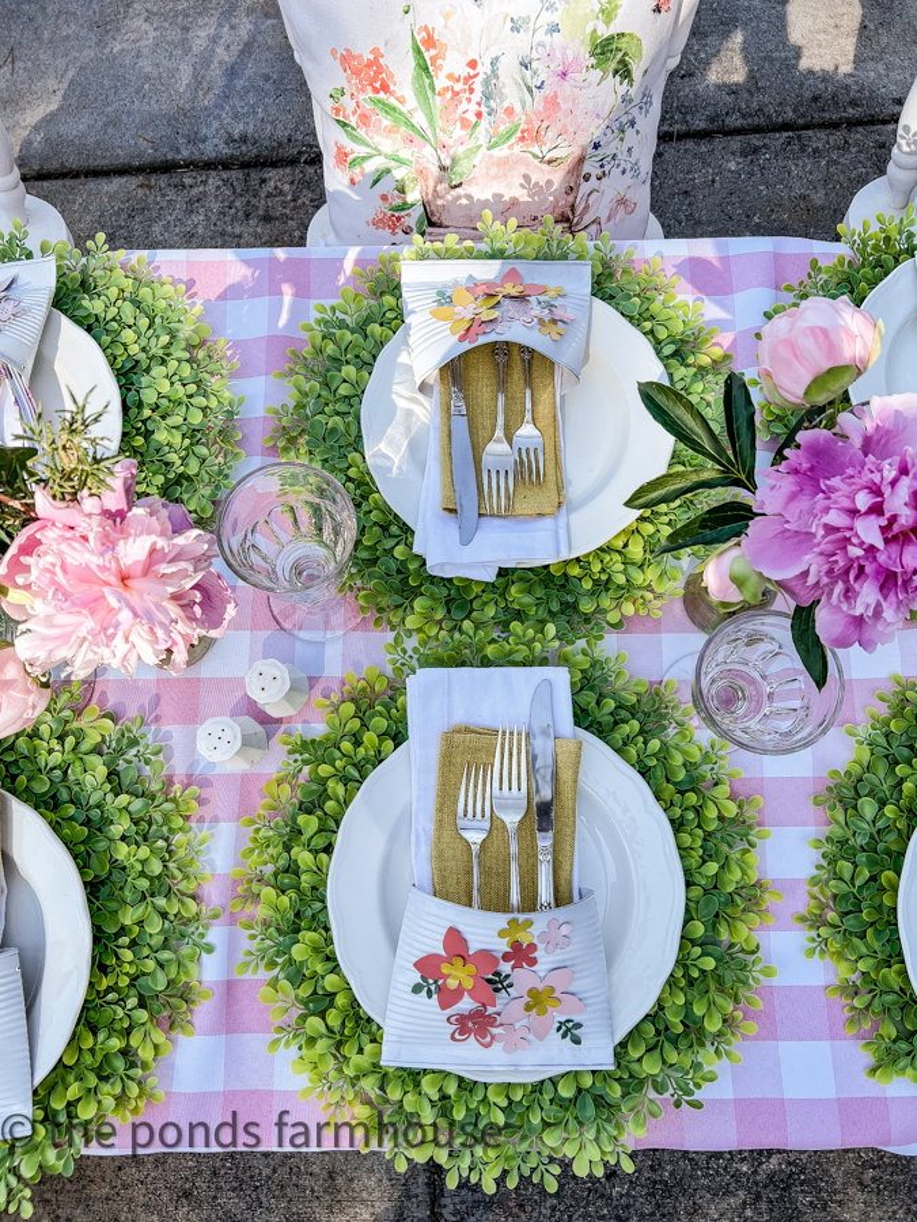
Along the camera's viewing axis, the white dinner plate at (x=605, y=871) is 88.3 centimeters out.
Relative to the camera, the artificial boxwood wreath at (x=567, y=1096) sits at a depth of 83.8 centimeters.
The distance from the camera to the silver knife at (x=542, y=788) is 86.7 centimeters.
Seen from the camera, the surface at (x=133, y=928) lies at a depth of 88.9 centimeters.
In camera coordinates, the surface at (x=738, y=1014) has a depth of 87.8 centimeters.
